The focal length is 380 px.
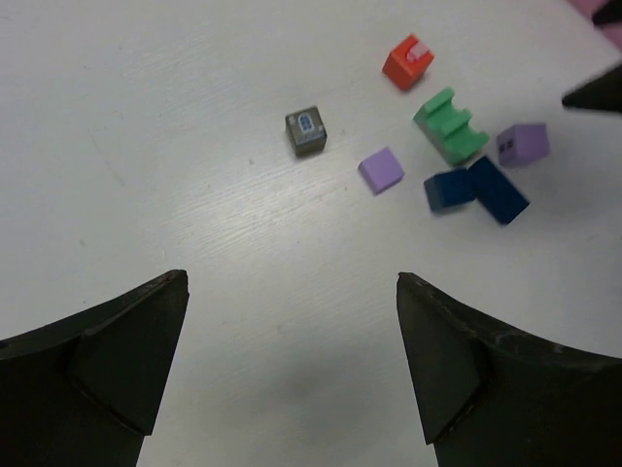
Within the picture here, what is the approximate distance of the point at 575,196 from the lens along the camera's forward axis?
0.357 metres

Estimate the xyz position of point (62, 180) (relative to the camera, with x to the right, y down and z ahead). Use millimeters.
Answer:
(-218, -51, 343)

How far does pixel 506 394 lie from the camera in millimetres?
68

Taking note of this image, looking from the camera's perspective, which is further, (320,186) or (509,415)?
(320,186)

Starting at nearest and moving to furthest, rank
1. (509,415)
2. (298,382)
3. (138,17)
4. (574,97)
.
(509,415), (574,97), (298,382), (138,17)

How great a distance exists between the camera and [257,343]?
335 mm

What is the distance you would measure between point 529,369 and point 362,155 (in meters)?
0.309

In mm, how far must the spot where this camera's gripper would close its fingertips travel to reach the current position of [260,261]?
195

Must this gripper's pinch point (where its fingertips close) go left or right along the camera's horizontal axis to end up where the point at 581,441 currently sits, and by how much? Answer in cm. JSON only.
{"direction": "right", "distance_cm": 4.5}

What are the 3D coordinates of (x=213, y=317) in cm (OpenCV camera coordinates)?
(-8.0, 7.1, 33.6)

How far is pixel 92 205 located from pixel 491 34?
41.1cm

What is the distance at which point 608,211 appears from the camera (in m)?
0.356

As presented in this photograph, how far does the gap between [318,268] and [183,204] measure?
0.441 feet

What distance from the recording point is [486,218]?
1.154 ft

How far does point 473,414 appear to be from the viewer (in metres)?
0.082

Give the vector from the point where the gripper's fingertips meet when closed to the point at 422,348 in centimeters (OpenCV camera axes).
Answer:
(4.2, 1.8, -3.3)

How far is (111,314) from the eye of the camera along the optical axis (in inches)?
3.83

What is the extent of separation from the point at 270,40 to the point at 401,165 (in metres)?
0.172

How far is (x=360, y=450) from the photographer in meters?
0.329

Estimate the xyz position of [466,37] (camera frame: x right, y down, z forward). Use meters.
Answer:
(0.159, -0.194, 0.367)

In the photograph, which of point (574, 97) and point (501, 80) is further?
point (501, 80)

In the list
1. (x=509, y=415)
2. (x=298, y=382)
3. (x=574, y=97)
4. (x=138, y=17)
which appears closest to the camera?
(x=509, y=415)

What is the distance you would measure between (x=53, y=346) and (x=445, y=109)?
347mm

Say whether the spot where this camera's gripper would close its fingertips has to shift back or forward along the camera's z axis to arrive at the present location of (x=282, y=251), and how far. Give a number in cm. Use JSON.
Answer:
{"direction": "forward", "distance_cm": 19.4}

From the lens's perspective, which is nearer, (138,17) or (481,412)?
(481,412)

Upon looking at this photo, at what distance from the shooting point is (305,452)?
0.328 meters

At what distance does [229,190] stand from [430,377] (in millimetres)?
272
